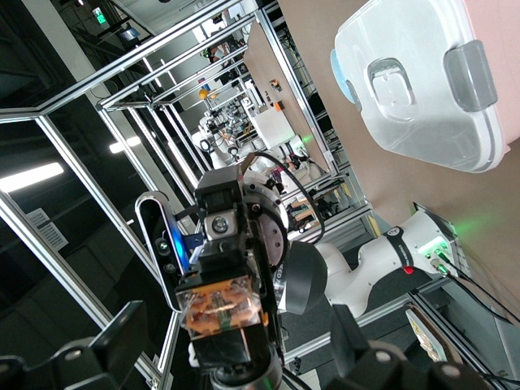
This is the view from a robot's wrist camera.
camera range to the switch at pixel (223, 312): 0.20 metres.
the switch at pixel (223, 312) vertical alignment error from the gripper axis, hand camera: 0.02 metres down.
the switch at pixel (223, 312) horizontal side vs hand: Left.
